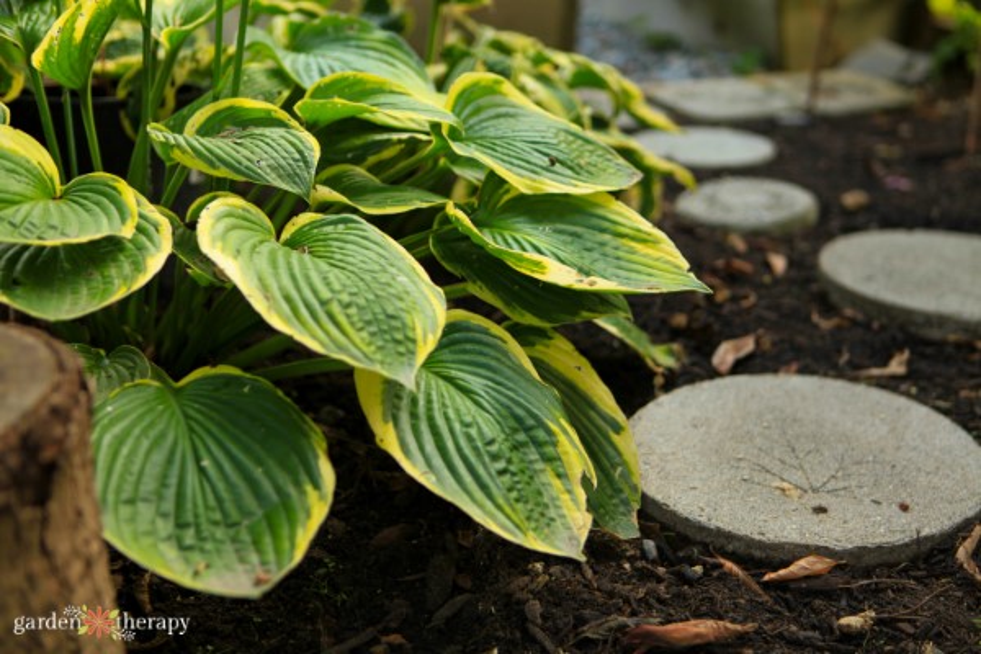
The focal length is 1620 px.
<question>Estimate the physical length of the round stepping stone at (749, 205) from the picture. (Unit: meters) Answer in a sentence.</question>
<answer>It comes to about 0.30 m.</answer>
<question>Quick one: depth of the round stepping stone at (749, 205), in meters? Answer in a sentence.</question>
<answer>It's roughly 3.46 m from the lens.</answer>
